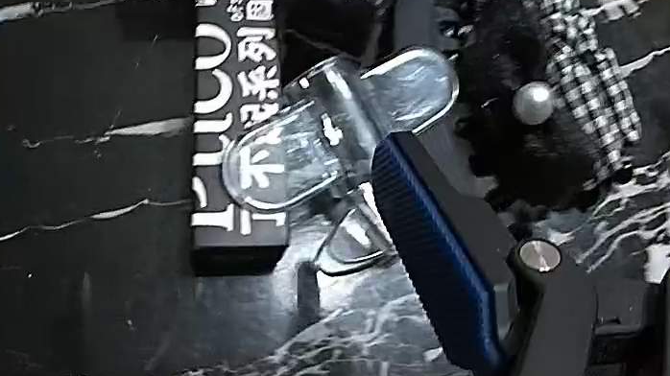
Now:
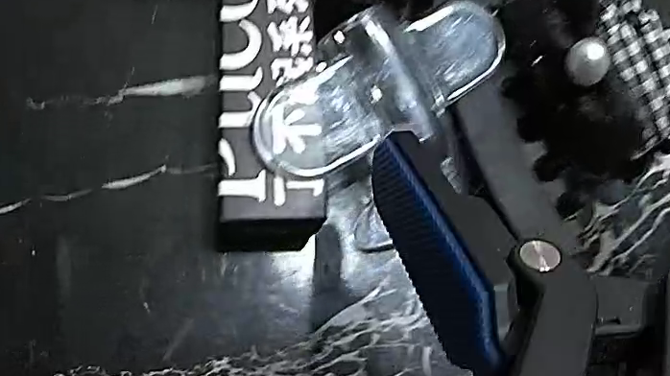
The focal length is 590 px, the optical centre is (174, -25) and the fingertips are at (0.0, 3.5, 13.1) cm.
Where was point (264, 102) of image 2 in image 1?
[233, 142]
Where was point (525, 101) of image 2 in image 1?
[476, 140]
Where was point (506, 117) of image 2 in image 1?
[458, 155]
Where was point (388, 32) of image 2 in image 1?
[347, 79]
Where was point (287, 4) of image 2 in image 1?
[256, 53]
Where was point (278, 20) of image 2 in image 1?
[248, 68]
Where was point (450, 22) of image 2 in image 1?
[407, 67]
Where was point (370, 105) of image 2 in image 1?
[330, 145]
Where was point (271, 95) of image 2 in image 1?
[239, 136]
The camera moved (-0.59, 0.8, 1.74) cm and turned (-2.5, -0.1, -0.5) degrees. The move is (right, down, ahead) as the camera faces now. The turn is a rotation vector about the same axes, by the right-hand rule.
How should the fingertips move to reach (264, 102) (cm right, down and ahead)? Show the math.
In image 1: (233, 142)
Lens distortion: small
Corrected for the turn = (233, 142) rotated by (2.5, 0.1, 0.5) degrees = (232, 115)
Shift in x = 232 − 264 = -32 px
Pixels from centre = 232 − 174 = 58 px
Depth = (focal length × move right − pixels from centre × move ahead) ÷ shift = (590 × (-0.59) − 58 × 1.74) ÷ (-32) = (-348.1 − 100.92) ÷ (-32) = -449.02 ÷ (-32) = 14.0 cm
Right of the camera = (x − centre x) × depth ÷ focal length = (264 − 174) × 14.0 ÷ 590 = 2.1 cm
Down from the camera = (y − centre y) × depth ÷ focal length = (102 − (-25)) × 14.0 ÷ 590 = 3.0 cm
Offset = (right, down, depth) − fingertips = (2.1, 3.0, 14.0) − (0.0, 3.5, 13.1) = (2.1, -0.5, 0.9) cm
Would closing now pinch that exact spot? maybe
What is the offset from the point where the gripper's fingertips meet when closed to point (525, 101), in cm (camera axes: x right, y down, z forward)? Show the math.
In image 1: (476, 140)
Lens distortion: too large to triangulate
Estimated depth ≈ 13.8 cm
Right of the camera ≈ 9.6 cm
Down from the camera ≈ 3.4 cm
Offset = (right, down, depth) − fingertips = (9.6, 3.4, 13.8) − (0.0, 3.5, 13.1) = (9.6, -0.1, 0.7) cm
Would closing now pinch that exact spot? no
